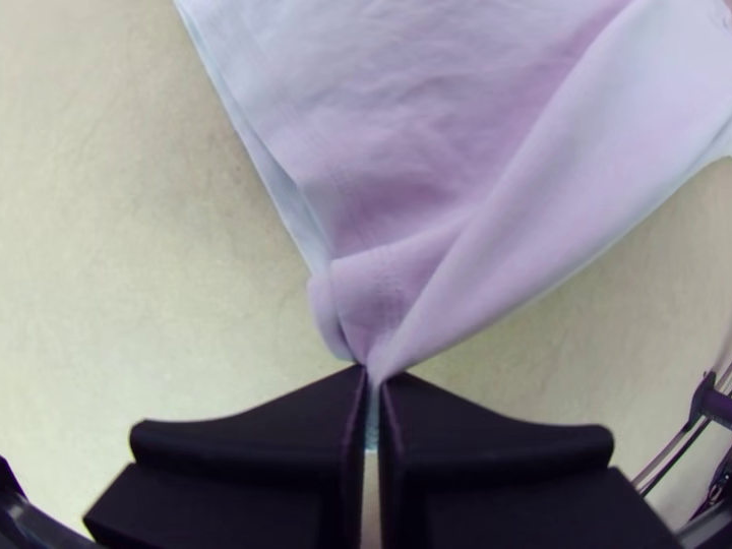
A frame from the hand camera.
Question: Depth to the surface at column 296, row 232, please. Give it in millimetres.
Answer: 131

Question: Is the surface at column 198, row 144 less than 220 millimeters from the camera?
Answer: Yes

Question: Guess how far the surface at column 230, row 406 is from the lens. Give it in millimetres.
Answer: 136

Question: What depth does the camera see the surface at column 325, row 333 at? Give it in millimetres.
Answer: 134

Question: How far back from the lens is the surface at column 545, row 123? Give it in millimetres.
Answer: 136

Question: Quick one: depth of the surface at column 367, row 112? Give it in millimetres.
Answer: 127

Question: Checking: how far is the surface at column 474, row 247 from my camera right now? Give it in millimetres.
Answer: 134

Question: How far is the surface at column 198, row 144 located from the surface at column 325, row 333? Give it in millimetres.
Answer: 90

